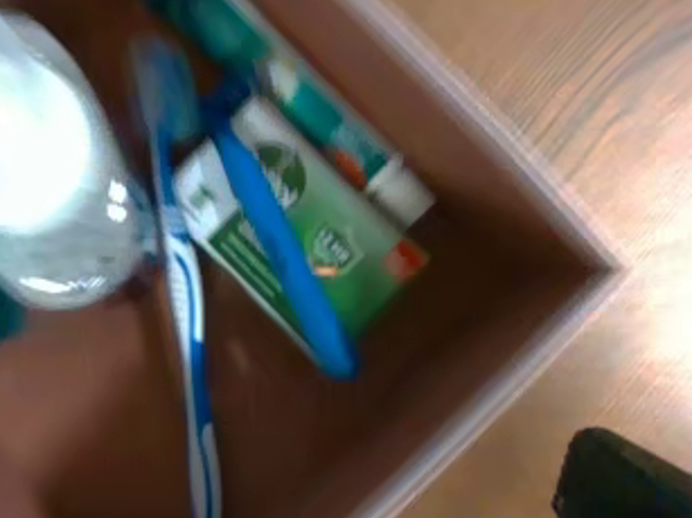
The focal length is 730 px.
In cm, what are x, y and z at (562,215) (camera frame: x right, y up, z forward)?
(5.8, 1.2, 21.2)

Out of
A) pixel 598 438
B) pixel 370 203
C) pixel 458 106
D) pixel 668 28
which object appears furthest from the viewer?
pixel 668 28

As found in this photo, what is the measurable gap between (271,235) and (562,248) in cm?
9.3

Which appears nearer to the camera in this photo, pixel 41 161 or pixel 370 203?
pixel 41 161

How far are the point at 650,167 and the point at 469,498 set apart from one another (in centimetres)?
14.9

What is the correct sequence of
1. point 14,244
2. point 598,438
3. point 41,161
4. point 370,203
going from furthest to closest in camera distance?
point 370,203, point 14,244, point 41,161, point 598,438

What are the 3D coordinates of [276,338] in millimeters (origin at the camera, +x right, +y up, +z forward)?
(-28, -31, 287)

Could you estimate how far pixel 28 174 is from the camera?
150 millimetres

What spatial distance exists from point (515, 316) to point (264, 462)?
0.359 feet

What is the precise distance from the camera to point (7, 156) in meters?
0.14

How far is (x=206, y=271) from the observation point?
0.931 ft

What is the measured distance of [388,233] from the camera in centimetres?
26.9

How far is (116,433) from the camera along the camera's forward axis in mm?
278

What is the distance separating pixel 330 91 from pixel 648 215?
0.14 m

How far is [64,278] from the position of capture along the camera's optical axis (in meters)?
0.18

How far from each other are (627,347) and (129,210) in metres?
0.21

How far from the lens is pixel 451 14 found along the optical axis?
305mm

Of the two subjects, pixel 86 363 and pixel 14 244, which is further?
pixel 86 363

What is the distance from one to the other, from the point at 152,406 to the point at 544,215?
6.30 inches

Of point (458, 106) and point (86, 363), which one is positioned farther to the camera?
point (86, 363)

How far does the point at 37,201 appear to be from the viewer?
0.16 metres

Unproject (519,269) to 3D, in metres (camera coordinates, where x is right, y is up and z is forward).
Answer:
(0.061, -0.003, 0.278)

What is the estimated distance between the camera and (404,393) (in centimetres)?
28.6
